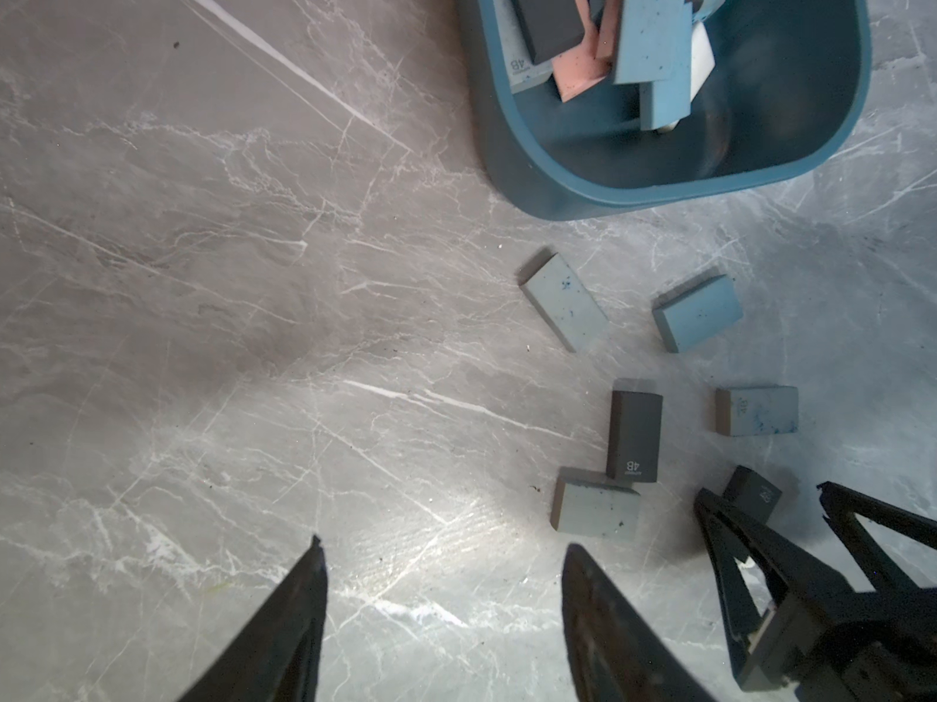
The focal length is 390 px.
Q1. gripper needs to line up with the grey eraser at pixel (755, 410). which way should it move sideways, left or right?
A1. right

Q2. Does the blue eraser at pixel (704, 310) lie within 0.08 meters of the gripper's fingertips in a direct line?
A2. No

